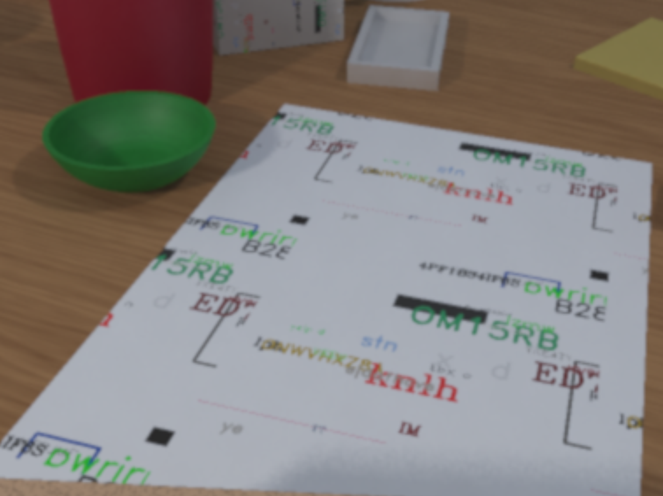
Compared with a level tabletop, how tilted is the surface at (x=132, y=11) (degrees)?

88

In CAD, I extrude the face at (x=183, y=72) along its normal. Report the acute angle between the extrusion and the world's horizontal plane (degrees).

5

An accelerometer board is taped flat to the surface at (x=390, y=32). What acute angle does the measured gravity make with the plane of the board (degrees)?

90

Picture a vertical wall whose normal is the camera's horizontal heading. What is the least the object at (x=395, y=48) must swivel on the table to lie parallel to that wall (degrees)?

80

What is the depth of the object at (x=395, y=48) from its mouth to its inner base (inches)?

0.3

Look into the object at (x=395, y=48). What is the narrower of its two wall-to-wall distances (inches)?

1.8

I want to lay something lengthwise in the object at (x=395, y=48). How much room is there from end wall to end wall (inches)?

3.6

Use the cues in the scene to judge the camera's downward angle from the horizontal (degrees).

36

